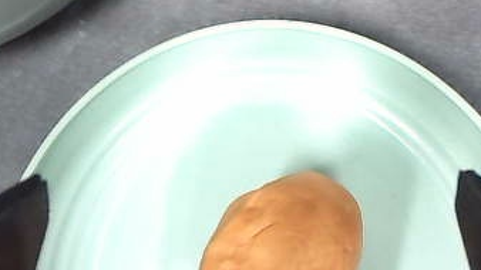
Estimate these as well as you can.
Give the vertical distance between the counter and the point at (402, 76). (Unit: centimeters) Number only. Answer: 2.3
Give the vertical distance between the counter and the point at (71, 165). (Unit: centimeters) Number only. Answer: 1.6
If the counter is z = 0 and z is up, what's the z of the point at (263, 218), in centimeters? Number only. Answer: 5.7
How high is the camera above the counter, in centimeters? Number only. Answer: 26.2
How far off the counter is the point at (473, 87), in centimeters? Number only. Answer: 0.0
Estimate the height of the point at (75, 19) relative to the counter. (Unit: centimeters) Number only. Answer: 0.0
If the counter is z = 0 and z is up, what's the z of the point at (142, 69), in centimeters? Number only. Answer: 2.4
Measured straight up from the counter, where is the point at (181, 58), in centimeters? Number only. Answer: 2.1
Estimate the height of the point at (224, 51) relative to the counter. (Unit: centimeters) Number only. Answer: 1.9
